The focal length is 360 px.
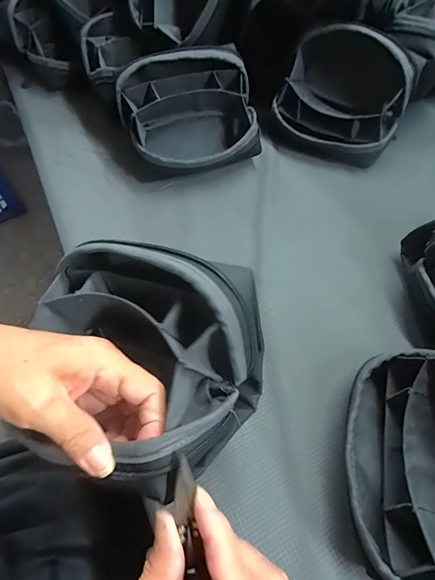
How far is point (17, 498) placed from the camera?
14.50 inches

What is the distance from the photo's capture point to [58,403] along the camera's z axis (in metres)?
0.183

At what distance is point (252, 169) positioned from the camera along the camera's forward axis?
49.7cm

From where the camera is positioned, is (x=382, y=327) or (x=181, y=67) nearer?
(x=382, y=327)

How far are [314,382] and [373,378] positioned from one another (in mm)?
53

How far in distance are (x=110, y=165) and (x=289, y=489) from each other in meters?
0.447

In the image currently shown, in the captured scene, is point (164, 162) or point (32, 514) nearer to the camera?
point (32, 514)

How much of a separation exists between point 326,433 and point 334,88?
1.467 feet

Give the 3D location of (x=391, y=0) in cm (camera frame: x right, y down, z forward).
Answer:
(21.9, -36.5, 45.9)

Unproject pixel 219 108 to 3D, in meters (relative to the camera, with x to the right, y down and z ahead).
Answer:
(0.003, -0.242, 0.486)

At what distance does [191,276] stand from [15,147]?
207.0 cm

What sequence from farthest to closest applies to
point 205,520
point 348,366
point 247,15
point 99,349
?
point 247,15, point 348,366, point 99,349, point 205,520

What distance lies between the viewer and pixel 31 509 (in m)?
0.365

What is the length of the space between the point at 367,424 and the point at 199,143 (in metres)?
0.422

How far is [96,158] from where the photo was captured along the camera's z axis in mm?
509

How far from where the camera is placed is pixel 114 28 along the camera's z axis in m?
0.538

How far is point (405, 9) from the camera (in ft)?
1.519

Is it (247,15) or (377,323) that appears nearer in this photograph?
(377,323)

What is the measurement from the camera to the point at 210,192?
46.8 centimetres

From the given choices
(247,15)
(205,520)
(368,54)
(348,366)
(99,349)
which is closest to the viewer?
(205,520)

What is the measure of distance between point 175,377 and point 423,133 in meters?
0.561

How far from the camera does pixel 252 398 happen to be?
267 mm

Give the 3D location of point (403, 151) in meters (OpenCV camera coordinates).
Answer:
(0.264, -0.197, 0.517)
